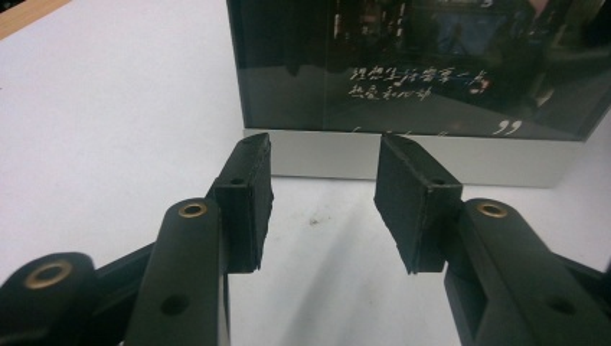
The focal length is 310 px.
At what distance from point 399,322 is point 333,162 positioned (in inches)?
3.09

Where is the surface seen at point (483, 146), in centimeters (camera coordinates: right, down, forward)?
(8.5, -1.3, 15.0)

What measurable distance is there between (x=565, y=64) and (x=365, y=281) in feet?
0.397

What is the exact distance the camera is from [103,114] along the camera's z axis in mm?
201

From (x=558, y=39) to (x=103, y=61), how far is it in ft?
0.906

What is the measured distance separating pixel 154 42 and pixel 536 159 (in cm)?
26.8

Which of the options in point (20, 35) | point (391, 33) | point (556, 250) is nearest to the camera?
point (391, 33)

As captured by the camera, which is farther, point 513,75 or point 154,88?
point 154,88

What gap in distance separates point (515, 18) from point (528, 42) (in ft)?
0.039

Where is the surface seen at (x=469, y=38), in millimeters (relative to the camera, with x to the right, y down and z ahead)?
(63, -52, 120)

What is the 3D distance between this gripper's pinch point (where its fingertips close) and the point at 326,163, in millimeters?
54

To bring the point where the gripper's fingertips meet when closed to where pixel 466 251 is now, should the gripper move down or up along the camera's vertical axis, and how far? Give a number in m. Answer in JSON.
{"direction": "down", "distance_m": 0.022}

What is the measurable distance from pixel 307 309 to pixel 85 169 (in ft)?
0.480

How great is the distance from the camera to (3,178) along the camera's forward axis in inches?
6.88

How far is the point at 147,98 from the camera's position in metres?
0.208

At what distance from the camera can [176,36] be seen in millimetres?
249

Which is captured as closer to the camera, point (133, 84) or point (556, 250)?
point (556, 250)

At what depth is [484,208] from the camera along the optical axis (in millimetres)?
73

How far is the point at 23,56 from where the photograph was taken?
0.238 m

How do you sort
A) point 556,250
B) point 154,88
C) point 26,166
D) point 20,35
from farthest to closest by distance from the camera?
point 20,35 → point 154,88 → point 26,166 → point 556,250

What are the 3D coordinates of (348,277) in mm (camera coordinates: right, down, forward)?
(19, 46, 139)

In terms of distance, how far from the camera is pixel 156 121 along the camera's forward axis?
19.6 cm

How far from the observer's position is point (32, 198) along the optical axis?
0.167 m

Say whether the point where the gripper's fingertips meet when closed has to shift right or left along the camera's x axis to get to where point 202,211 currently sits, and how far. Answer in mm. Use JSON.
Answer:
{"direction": "left", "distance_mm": 28}

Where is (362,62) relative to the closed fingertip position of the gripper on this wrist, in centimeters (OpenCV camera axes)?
(1.9, -4.1, 2.0)

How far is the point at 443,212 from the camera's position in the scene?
7.5 cm

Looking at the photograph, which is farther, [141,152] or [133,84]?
[133,84]
